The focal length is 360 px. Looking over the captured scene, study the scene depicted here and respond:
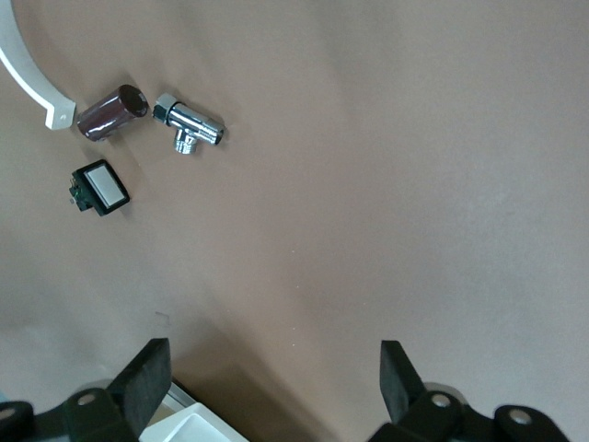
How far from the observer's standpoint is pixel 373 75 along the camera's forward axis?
0.26 m

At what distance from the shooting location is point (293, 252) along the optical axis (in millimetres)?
351

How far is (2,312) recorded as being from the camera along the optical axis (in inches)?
21.86

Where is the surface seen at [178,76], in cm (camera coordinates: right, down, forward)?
(-10.1, -12.5, 29.9)

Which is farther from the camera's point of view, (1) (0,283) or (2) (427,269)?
(1) (0,283)

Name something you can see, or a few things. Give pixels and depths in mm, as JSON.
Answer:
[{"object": "white curved clip", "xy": [32, 83], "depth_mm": 323}, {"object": "dark cylinder", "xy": [113, 112], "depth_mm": 302}, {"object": "chrome fitting", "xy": [189, 124], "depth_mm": 297}, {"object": "drawer", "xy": [198, 426], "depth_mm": 363}]

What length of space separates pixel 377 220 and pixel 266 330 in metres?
0.19

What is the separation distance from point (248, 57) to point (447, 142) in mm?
165

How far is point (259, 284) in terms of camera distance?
382 millimetres

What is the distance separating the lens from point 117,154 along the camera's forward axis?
0.35 metres

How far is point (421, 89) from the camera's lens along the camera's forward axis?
253 mm

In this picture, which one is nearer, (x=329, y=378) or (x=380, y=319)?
(x=380, y=319)

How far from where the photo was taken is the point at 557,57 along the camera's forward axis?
223 millimetres

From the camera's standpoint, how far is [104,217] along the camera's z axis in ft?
1.32

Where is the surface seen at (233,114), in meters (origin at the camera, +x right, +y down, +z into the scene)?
(-0.054, -0.093, 0.301)

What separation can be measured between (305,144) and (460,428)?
237 mm

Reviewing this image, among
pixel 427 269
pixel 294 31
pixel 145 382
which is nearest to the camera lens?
pixel 145 382

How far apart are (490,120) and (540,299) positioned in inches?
6.42
